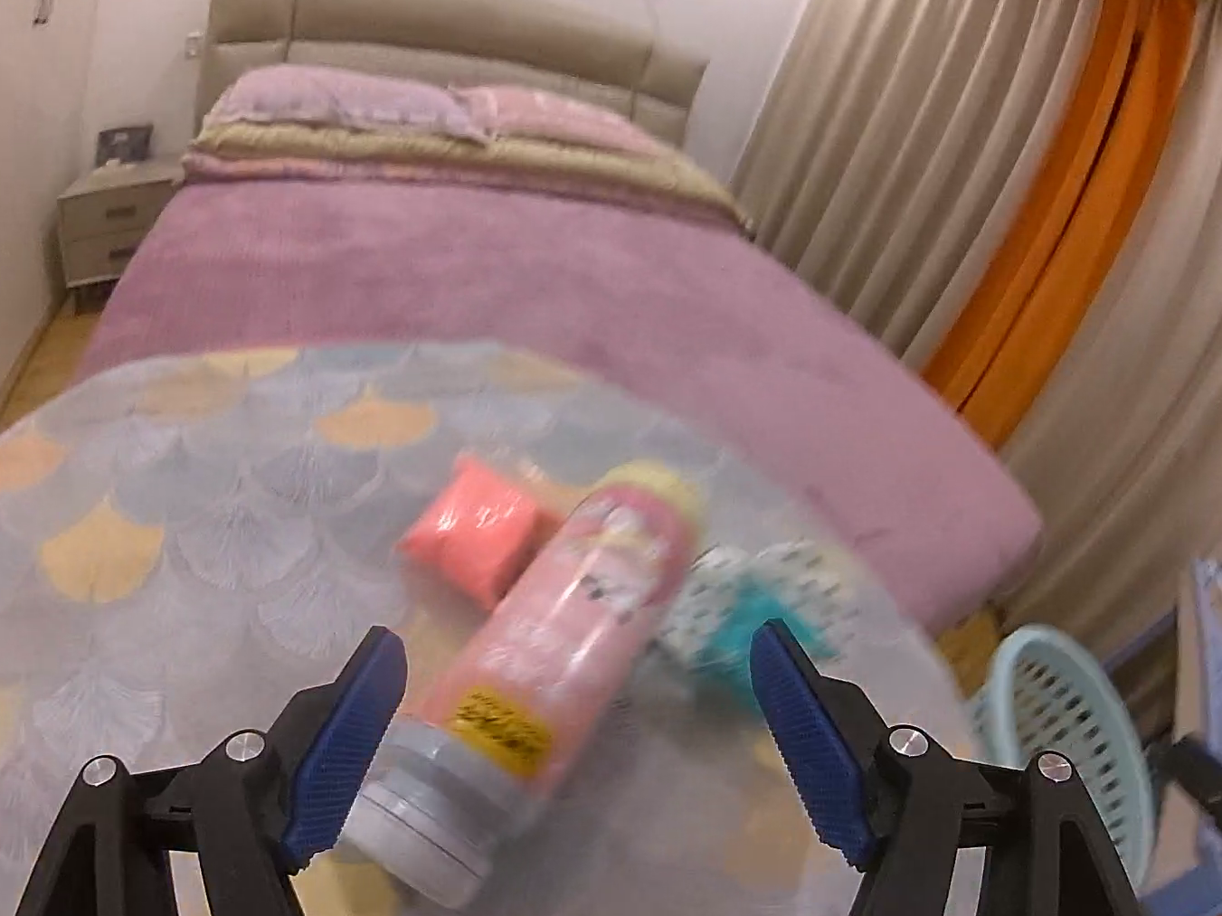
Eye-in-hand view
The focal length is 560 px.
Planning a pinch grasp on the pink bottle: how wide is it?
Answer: From the image, the width of the pink bottle is estimated at 4.3 cm.
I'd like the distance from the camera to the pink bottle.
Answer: The camera is separated from the pink bottle by 12.3 cm.
